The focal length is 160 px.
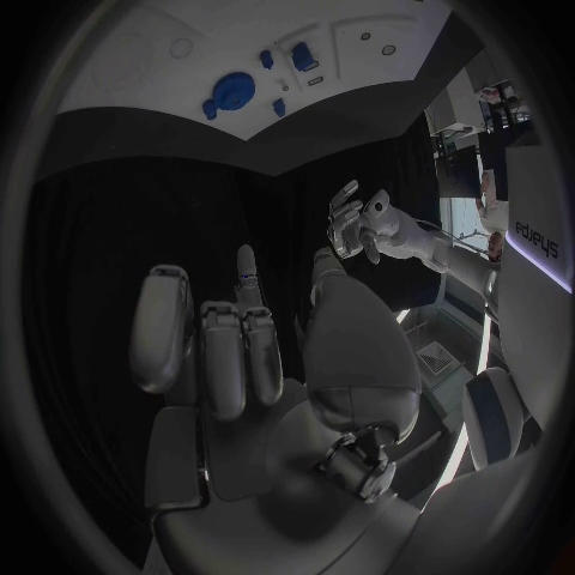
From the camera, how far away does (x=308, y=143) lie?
17.24 inches

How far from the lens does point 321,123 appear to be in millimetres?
332

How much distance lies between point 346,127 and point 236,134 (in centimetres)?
32.6

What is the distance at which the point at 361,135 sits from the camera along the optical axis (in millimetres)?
439

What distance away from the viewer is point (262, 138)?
335 mm

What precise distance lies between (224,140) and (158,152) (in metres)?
0.141

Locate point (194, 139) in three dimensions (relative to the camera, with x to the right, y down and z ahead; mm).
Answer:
(-171, -227, 229)

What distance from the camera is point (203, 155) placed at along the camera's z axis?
29.6 centimetres

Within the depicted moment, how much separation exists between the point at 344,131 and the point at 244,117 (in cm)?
33.4

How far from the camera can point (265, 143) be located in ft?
1.197

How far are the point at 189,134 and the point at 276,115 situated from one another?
0.563 ft

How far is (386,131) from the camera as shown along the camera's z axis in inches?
15.78

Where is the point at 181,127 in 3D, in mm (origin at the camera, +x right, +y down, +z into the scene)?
(-169, -211, 181)

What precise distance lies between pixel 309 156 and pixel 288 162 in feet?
0.298

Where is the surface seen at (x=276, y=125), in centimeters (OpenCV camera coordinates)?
(-1.8, -29.4, 29.3)

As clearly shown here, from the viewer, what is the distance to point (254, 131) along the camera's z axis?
0.288m

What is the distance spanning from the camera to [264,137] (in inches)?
13.04
